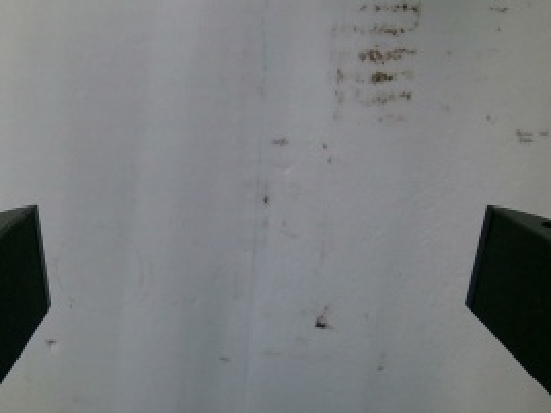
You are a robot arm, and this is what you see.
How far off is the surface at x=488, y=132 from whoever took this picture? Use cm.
24.7 cm
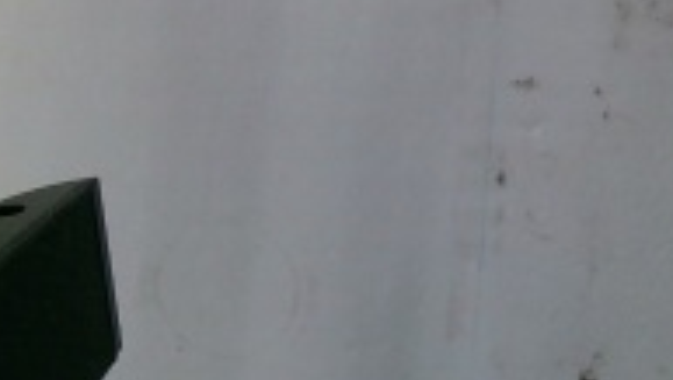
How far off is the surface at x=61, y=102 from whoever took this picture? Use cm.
26.4 cm
